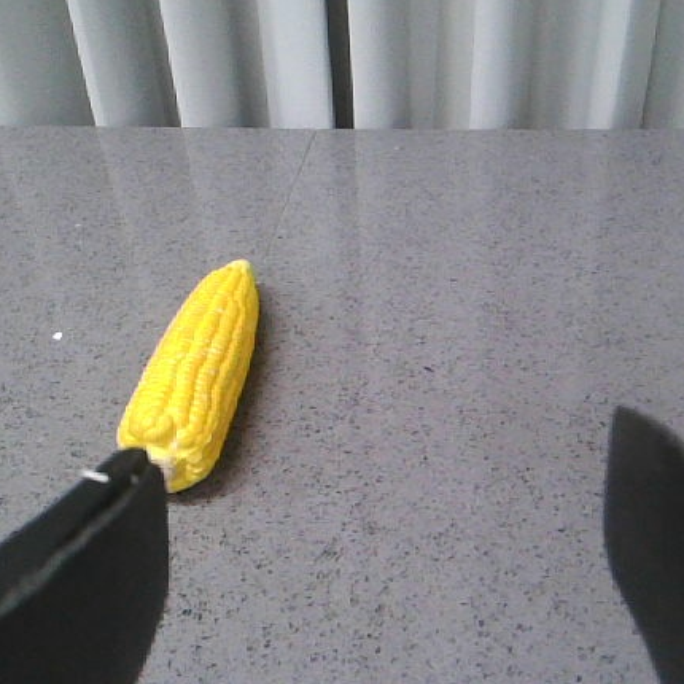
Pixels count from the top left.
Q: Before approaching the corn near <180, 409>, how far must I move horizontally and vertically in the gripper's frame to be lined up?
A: Left: 9.4 centimetres; down: 10.9 centimetres.
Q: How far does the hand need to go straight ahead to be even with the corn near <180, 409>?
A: Around 21.8 centimetres.
